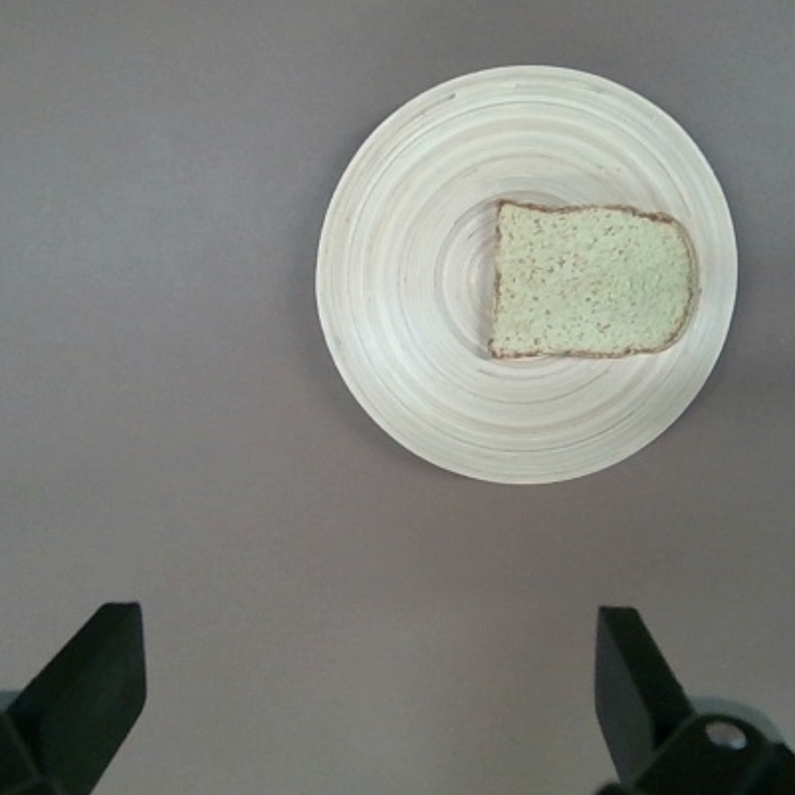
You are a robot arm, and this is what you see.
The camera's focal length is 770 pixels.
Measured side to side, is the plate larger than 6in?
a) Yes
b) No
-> a
